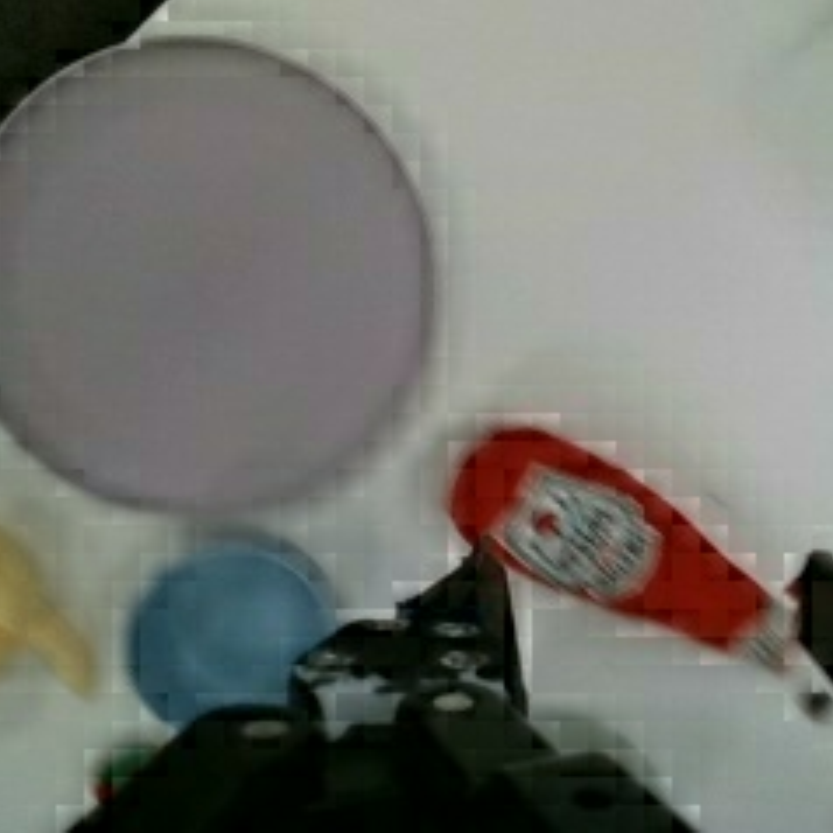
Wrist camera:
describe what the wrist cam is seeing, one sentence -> A black gripper is over a white surface with a large round plate, a smaller round dish, a bottle with a label, and a partly visible yellow object at the left edge.
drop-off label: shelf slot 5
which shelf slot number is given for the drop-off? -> The drop-off is shelf slot 5.
How long is it, the Ketchup @ (610, 554)? Reply in plain English. -> Around 18.8 cm long.
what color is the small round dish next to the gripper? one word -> Blue
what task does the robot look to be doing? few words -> Probably picking up the ketchup bottle
